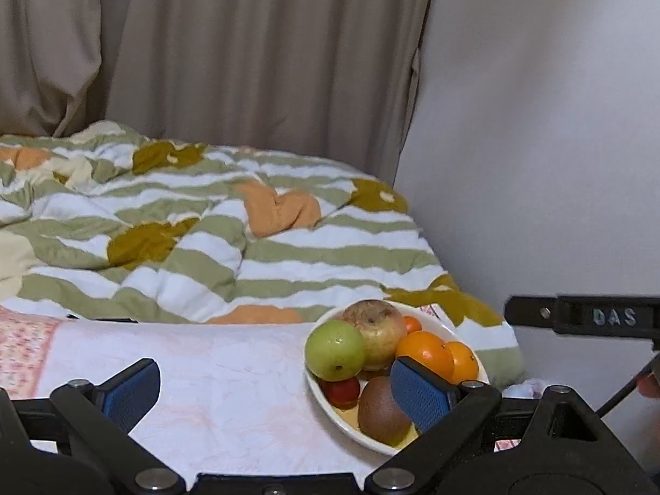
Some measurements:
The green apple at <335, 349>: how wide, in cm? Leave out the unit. 5.1
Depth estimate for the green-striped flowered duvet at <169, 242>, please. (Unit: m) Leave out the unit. 0.784
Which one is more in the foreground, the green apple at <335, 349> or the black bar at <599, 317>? black bar
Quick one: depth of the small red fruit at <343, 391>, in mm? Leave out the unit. 350
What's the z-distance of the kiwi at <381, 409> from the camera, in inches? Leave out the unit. 12.8
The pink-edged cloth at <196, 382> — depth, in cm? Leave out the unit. 36.2
